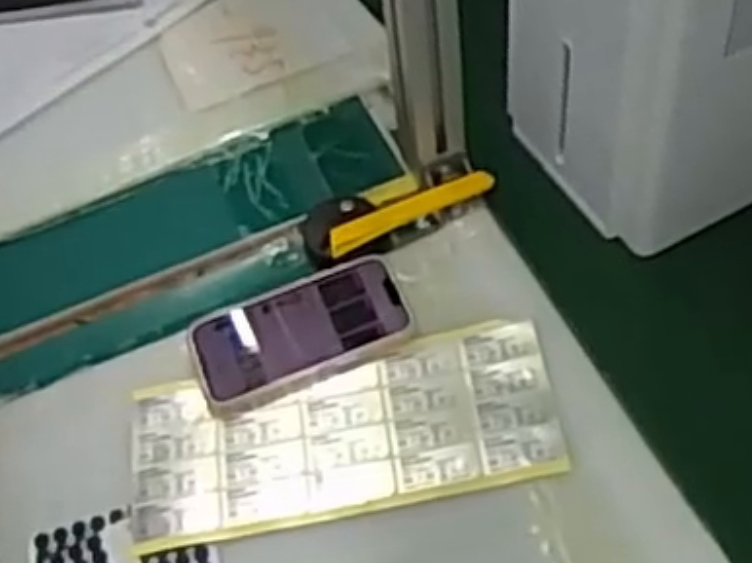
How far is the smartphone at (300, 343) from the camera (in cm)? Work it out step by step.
Edge pixels: (194, 376), (400, 294)
Actual size across the view ≈ 15.4 cm
Apparent size = sqrt((400 - 194)^2 + (376 - 294)^2) = 222 px
Focal length ≈ 1200 px
Distance from the camera = focal length * actual size / apparent size = 1200 * 15.4 / 222 = 83.2 cm
